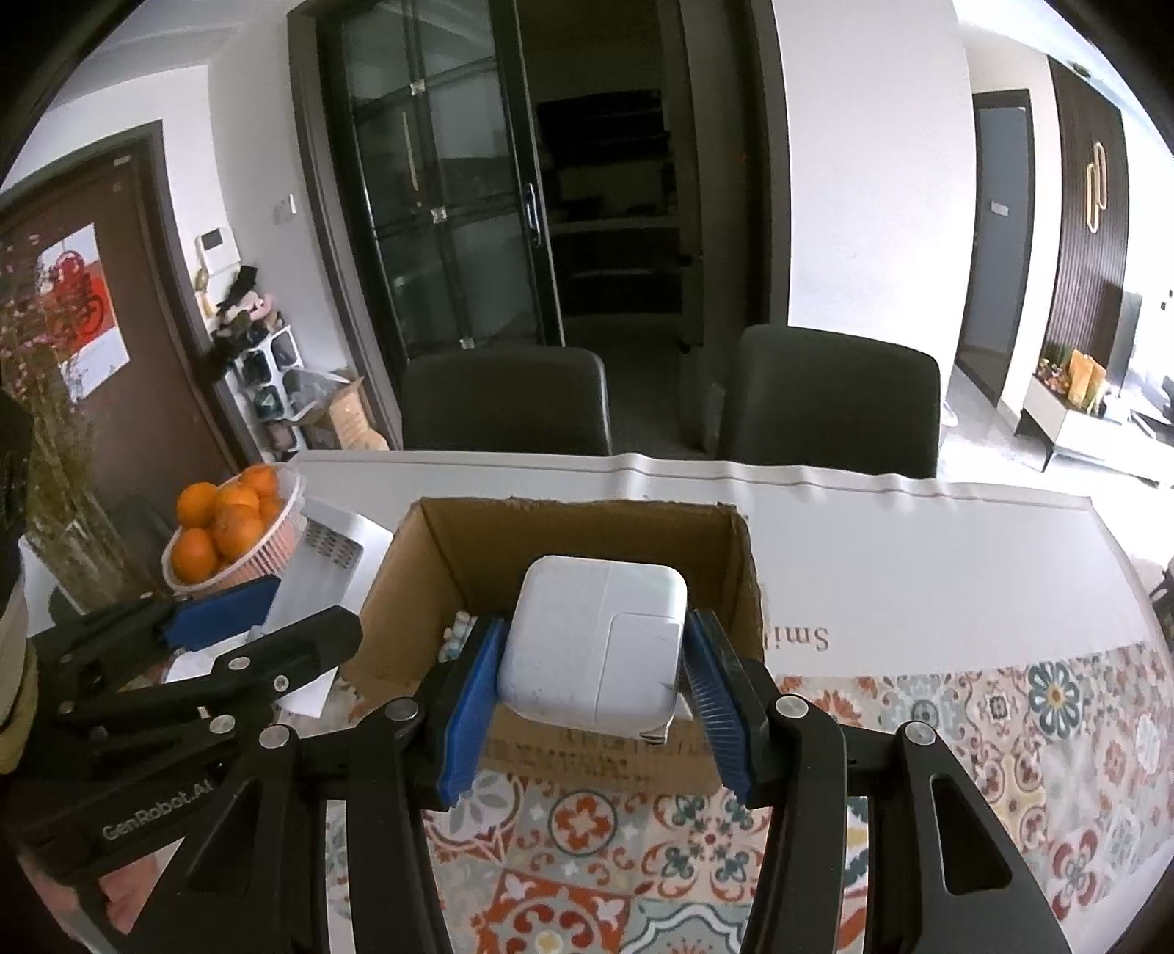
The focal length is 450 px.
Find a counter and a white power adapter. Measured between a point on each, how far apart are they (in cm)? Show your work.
Counter: at (916, 572), depth ≈ 38.9 cm
White power adapter: at (598, 653), depth ≈ 10.5 cm
Offset in the image plane ≈ 34.5 cm
Depth offset = 38.9 - 10.5 = 28.4 cm
Total distance = √(offset in the image plane² + depth offset²) = √(34.5² + 28.4²) = 44.7 cm
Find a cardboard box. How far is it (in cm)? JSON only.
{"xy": [410, 587], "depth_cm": 30.9}
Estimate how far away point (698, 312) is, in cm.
144.5
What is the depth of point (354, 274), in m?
1.378
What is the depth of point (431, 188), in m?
1.176
